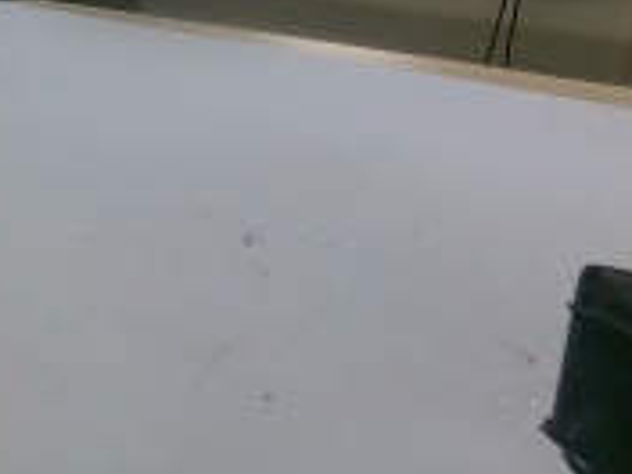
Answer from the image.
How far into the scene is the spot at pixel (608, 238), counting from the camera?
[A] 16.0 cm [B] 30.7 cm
B

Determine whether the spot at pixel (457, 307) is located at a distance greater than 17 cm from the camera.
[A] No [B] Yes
B

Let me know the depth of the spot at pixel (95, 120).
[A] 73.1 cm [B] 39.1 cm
B

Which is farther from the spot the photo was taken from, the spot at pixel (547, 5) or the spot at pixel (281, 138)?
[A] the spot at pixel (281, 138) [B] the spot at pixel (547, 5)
B

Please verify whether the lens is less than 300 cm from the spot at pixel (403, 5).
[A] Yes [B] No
A

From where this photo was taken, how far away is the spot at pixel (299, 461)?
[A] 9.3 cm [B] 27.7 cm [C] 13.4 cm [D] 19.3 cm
D

